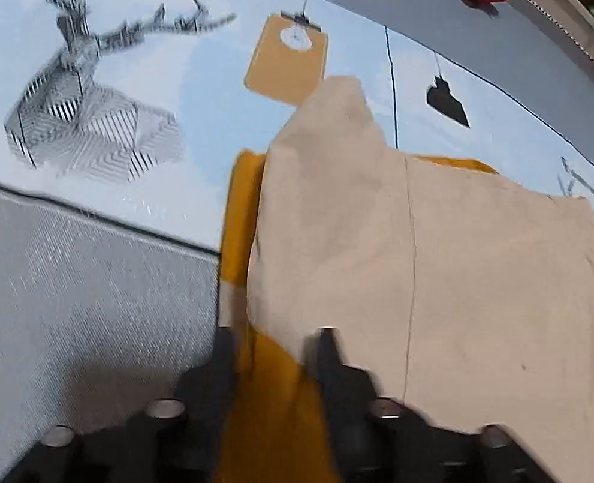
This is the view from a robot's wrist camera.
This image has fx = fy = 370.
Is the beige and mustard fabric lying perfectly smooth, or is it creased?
It is creased, with a raised fold near its top.
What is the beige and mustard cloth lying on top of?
A grey and light-blue printed surface
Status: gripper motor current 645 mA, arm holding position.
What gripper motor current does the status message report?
The reported gripper motor current is 645 mA.
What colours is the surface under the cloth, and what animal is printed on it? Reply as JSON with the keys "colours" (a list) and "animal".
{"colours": ["grey", "light blue"], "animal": "deer"}
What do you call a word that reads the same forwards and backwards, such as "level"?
A word that reads the same in both directions is called a palindrome.
Need depth of the light-blue printed runner at (98, 74) from the camera.
~190 millimetres
